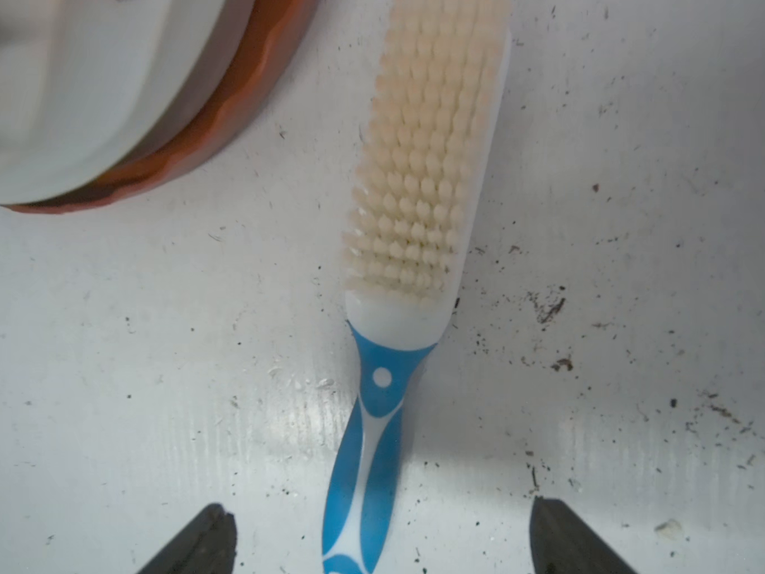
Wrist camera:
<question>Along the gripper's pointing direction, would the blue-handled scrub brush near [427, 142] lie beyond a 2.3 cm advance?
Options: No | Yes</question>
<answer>Yes</answer>
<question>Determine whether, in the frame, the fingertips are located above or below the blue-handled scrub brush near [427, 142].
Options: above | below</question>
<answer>below</answer>
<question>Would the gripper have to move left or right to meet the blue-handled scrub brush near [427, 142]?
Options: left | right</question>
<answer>right</answer>
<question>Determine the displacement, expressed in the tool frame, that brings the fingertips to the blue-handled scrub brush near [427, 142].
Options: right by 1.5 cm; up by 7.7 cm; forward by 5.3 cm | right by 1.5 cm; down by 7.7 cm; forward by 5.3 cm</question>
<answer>right by 1.5 cm; up by 7.7 cm; forward by 5.3 cm</answer>
